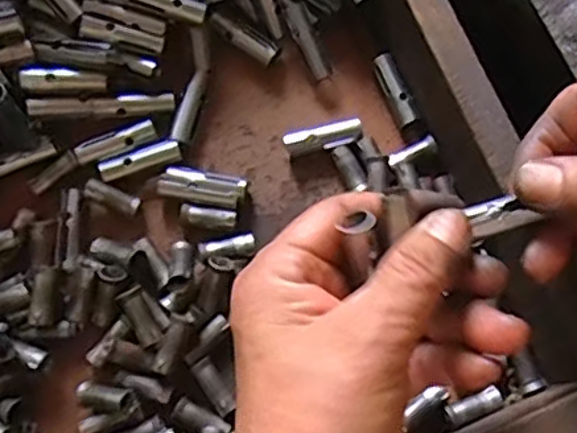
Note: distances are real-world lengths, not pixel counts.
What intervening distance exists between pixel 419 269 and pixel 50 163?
0.627 ft

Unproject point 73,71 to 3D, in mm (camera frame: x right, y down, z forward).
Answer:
(-96, -64, 333)

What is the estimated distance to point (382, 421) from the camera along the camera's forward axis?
211 millimetres

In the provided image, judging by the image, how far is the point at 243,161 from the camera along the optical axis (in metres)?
0.349

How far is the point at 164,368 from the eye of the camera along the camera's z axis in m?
0.311

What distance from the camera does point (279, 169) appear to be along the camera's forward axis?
0.348m

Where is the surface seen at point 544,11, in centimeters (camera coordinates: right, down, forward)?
(11.8, -9.5, 33.1)

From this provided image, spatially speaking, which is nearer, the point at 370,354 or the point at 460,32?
the point at 370,354

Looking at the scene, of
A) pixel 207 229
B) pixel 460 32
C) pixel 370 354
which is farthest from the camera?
pixel 207 229

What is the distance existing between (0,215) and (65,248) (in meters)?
0.034

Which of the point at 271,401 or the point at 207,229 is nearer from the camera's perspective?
the point at 271,401

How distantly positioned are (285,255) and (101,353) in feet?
0.381

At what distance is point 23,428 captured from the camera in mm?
310

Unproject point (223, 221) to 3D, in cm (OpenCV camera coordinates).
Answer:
(-2.9, 0.2, 33.4)

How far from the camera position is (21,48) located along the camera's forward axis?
1.079 ft

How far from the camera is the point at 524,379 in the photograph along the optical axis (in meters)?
0.315

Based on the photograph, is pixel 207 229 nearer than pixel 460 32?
No

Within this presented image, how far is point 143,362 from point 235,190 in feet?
0.275

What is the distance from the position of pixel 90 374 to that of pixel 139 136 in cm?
10.7

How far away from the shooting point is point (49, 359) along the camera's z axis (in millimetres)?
317

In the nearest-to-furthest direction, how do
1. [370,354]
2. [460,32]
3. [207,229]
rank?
[370,354] < [460,32] < [207,229]

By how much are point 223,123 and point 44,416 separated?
5.99 inches

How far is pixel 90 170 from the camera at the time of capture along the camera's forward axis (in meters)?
0.340
